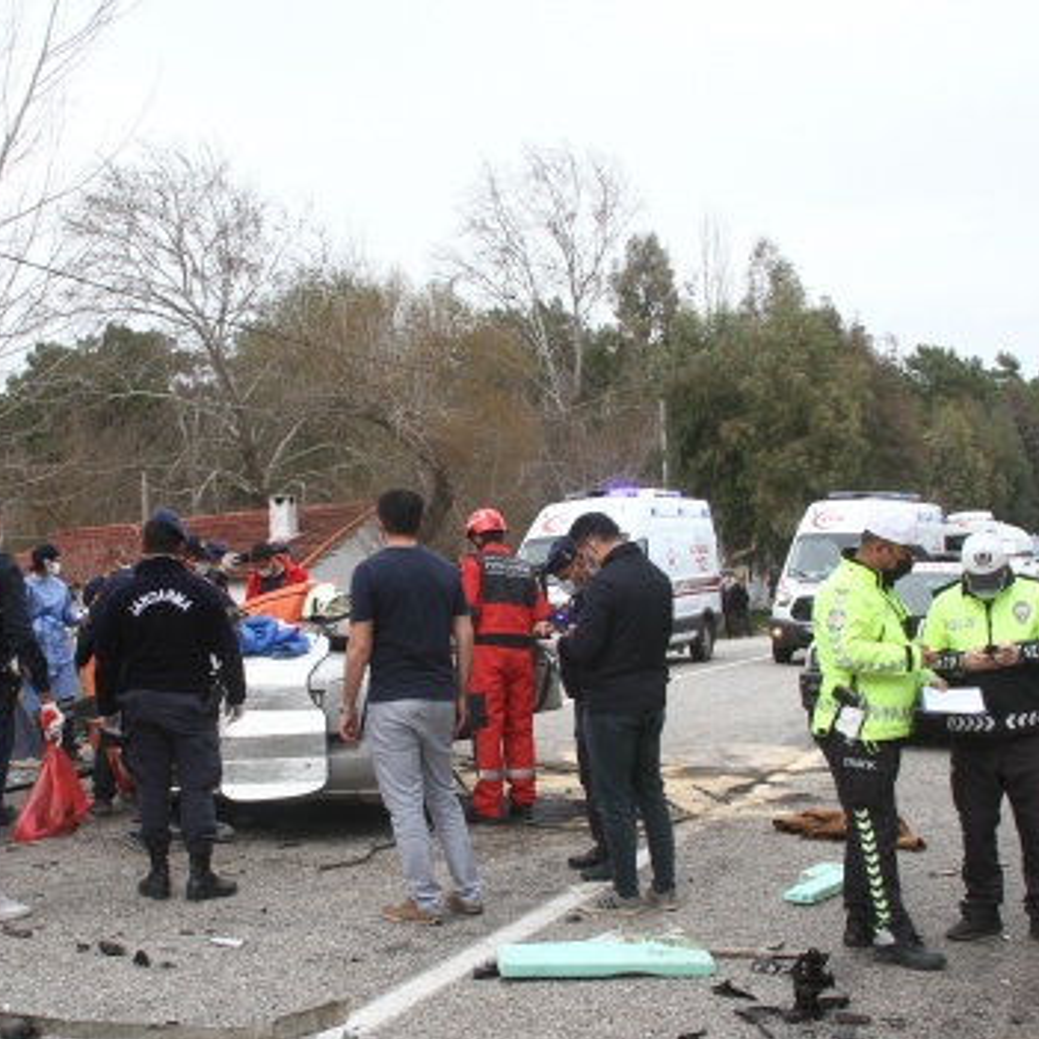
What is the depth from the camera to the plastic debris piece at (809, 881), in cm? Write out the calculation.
Edge pixels: (783, 898), (843, 871)
Real size across the line of sight ≈ 30.5 cm
Size in the image = √((843 - 783)² + (898 - 871)²) = 66 px
Focal length ≈ 1540 px
Depth = focal length × real size / size in the image = 1540 × 30.5 / 66 = 711.7 cm
